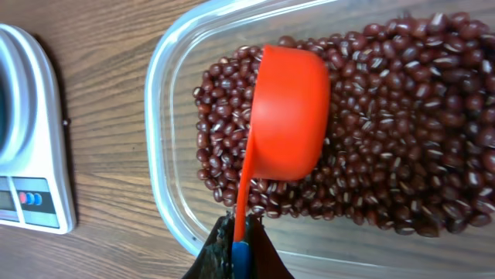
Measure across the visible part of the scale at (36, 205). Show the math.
Real size ≈ 19.6 cm
Edges: (37, 43), (37, 229)
Apparent size = 229 - 43 = 186 px
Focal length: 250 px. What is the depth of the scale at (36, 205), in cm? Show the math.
Distance = focal length * real size / apparent size = 250 * 19.6 / 186 = 26.3 cm
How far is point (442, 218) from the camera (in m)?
0.10
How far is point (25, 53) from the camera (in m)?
0.24
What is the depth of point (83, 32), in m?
0.24
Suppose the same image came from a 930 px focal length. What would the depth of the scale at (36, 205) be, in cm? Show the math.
Distance = focal length * real size / apparent size = 930 * 19.6 / 186 = 98.0 cm
